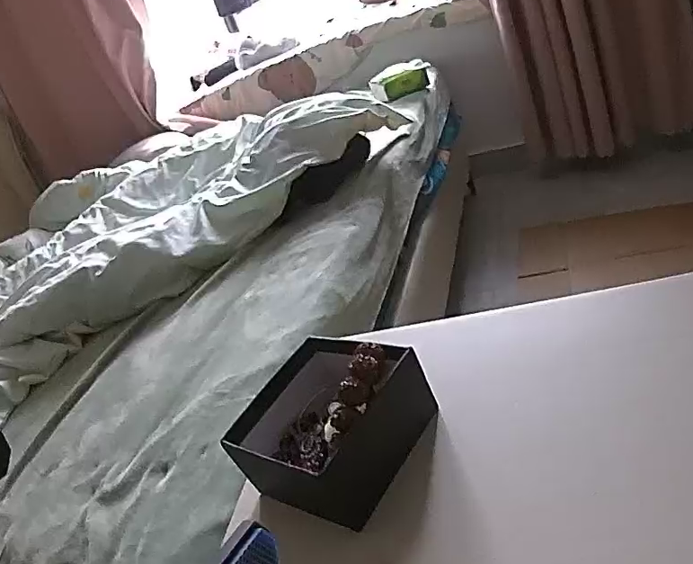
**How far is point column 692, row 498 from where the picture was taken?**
Approximately 0.24 m

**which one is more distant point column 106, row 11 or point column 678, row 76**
Point column 106, row 11

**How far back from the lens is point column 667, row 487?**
Approximately 0.26 m

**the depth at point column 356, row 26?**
Approximately 1.83 m

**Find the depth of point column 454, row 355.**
Approximately 0.45 m

